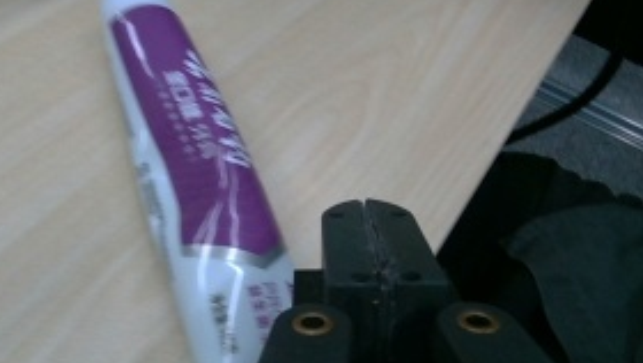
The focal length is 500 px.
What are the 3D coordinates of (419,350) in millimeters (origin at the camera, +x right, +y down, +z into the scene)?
(15, 26, 76)

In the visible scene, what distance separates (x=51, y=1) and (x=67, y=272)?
14.1 cm

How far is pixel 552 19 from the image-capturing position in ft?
0.896

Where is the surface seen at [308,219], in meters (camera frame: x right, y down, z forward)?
(-0.004, 0.013, 0.173)

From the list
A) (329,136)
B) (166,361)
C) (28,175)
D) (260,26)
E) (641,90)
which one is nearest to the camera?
(166,361)

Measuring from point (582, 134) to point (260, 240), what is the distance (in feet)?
3.447

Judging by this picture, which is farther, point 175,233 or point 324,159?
point 324,159

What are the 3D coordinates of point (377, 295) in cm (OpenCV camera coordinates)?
(0.9, 1.8, 7.6)

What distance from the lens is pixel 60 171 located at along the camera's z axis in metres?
0.171

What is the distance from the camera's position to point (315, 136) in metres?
0.198

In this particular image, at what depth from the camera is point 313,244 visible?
16.7 centimetres

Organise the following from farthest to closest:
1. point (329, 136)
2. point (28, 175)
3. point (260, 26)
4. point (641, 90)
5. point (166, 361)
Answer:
1. point (641, 90)
2. point (260, 26)
3. point (329, 136)
4. point (28, 175)
5. point (166, 361)

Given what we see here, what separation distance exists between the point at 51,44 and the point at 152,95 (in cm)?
7.6

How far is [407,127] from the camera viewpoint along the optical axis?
0.208m

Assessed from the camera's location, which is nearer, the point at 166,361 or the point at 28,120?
the point at 166,361

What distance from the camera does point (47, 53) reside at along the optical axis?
20.6cm

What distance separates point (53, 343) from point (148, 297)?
2.7cm

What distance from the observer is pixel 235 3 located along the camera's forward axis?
24.5 cm

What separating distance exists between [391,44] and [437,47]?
0.075 feet

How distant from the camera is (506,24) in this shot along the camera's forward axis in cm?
26.5

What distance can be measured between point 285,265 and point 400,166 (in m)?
0.073

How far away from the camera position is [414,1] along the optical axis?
0.877 ft

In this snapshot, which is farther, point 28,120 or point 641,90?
point 641,90
